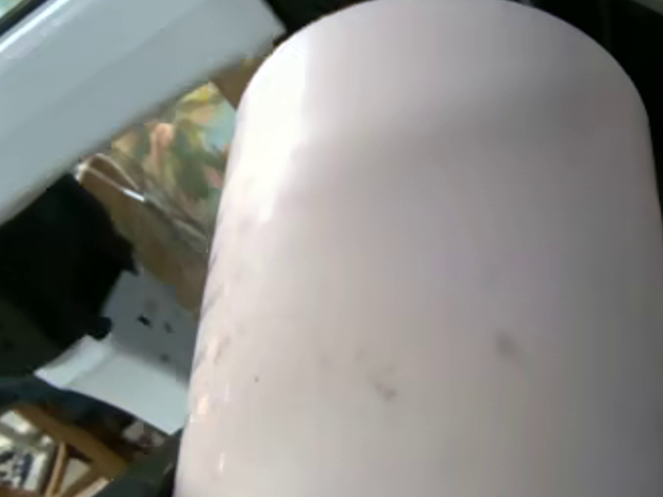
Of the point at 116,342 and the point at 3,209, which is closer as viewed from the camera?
the point at 3,209

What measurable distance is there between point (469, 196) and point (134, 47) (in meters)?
0.204

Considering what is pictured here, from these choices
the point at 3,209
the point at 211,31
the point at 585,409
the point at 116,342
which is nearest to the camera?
the point at 585,409

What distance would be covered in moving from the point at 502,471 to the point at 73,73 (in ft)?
0.783

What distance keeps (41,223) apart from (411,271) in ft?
1.038

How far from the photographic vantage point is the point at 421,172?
7.7cm

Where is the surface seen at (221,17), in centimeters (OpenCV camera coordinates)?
(-3.8, -8.1, 23.5)

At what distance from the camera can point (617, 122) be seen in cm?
8.6

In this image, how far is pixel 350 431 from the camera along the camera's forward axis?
6.8cm

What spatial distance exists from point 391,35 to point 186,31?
17.3cm

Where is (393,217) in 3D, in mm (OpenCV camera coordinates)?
(7, -4, 75)

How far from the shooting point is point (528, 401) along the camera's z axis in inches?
2.63

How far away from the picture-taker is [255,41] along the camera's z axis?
0.239m

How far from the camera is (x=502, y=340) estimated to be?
69 mm

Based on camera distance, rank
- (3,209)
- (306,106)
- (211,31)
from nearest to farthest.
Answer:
(306,106)
(211,31)
(3,209)

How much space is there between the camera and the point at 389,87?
0.269 ft

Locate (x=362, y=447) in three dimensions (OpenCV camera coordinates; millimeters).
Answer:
(3, 20, 67)

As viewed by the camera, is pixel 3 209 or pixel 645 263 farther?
pixel 3 209

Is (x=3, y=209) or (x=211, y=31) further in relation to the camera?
(x=3, y=209)

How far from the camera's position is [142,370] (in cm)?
36.6

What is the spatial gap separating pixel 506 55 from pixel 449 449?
5.0 cm

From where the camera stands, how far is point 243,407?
76 millimetres
